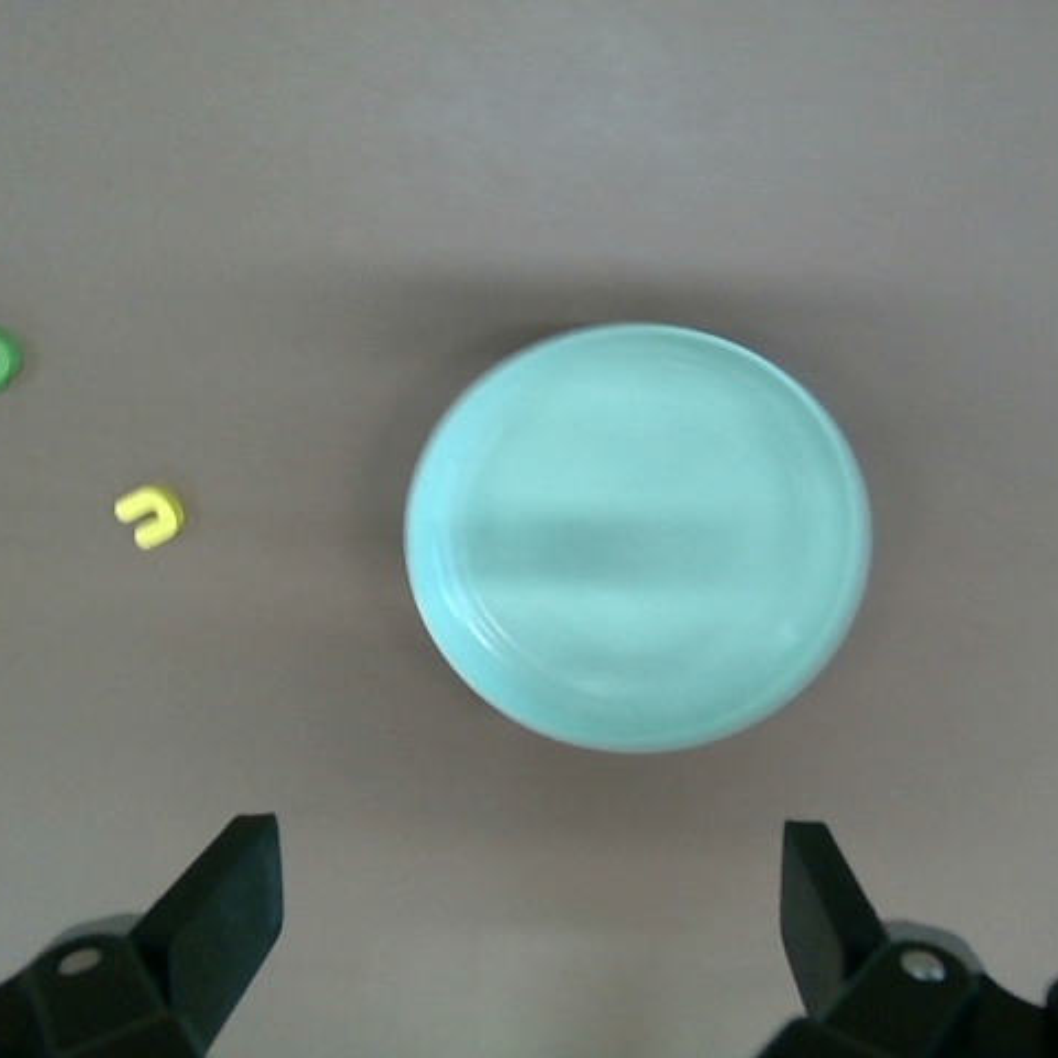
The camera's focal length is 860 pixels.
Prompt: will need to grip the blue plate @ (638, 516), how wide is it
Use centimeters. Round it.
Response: I'd estimate 20 centimetres.

